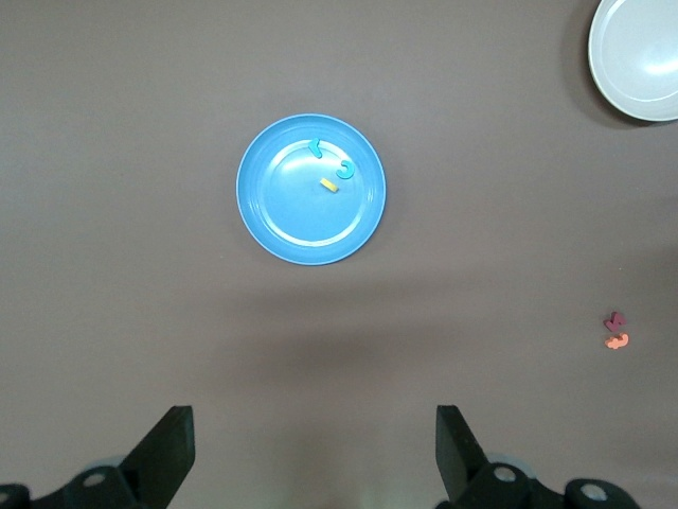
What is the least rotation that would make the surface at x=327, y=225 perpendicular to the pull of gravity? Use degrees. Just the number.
2
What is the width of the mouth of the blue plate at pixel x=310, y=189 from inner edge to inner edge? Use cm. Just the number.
18.6
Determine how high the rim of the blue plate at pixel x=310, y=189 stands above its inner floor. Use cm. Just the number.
1.5
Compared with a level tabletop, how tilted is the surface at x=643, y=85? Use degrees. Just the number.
1
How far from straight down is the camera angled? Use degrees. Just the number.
9
